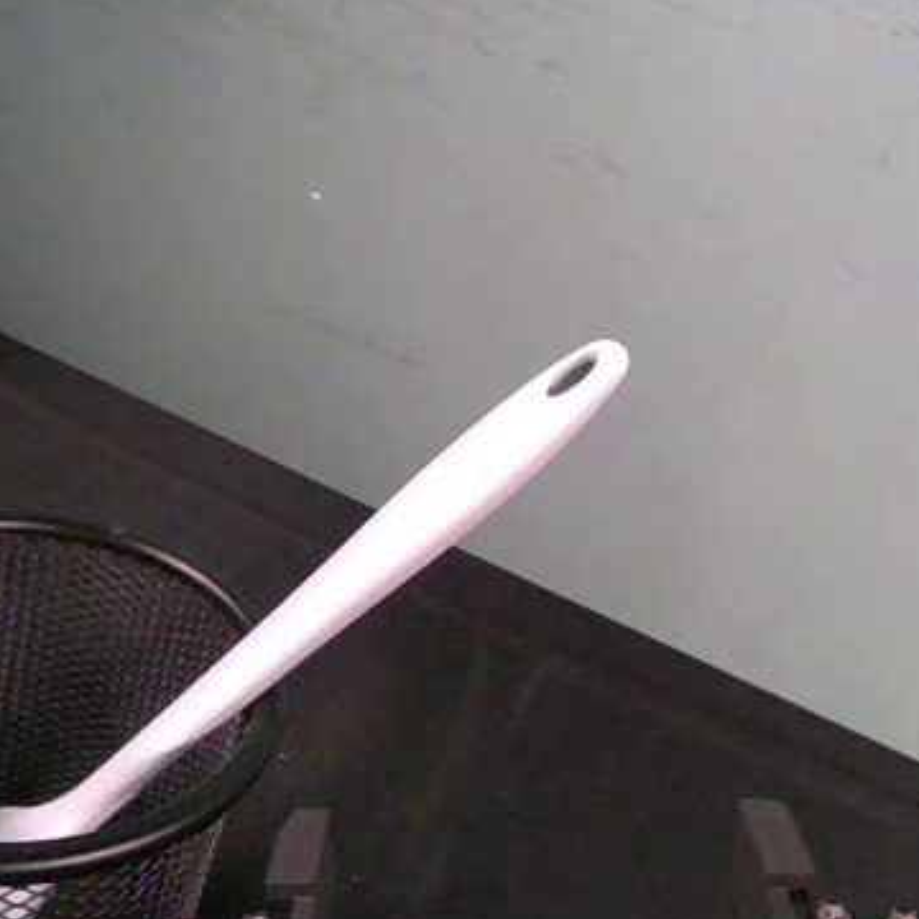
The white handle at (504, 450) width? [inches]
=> around 0.5 in
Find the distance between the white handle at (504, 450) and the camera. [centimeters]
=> around 17.5 cm
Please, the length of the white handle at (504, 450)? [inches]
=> around 5.0 in
